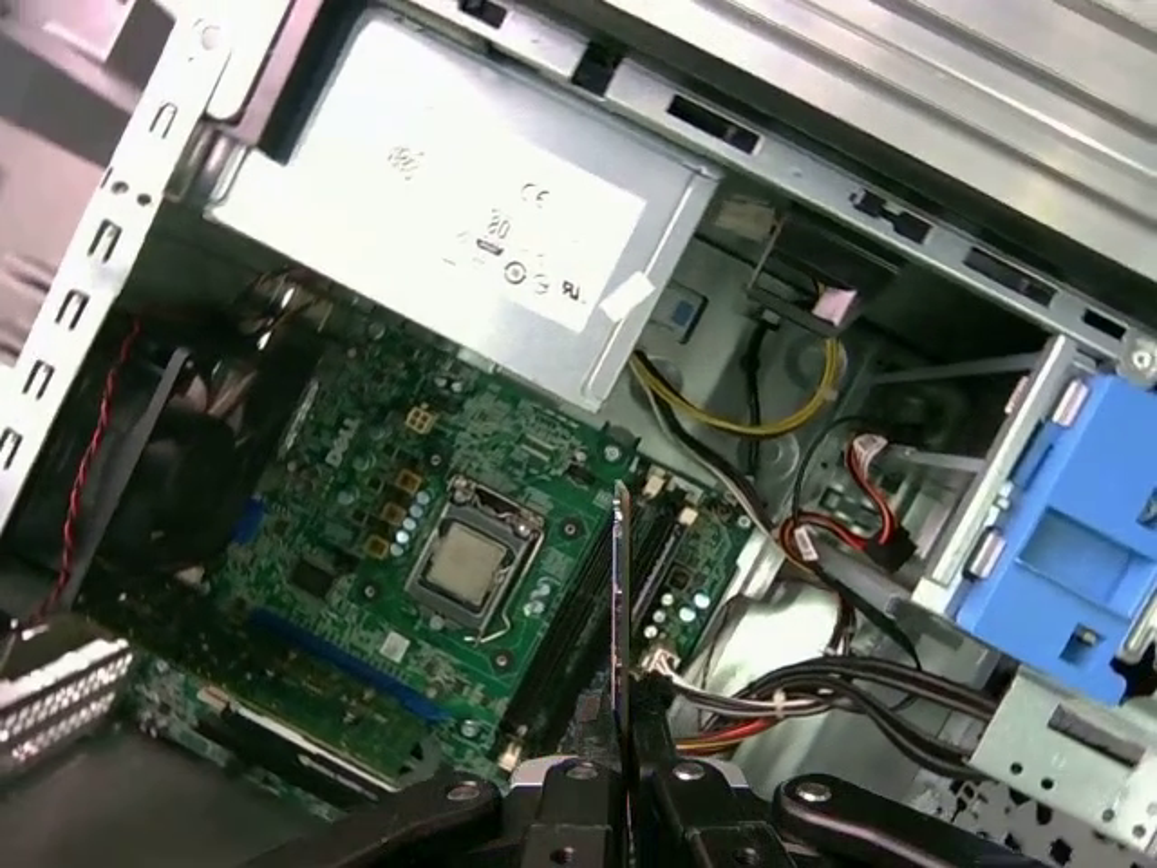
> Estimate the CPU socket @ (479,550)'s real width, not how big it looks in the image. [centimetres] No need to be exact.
Something like 5 cm.
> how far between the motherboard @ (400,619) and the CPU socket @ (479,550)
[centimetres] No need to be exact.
They're about 6 cm apart.
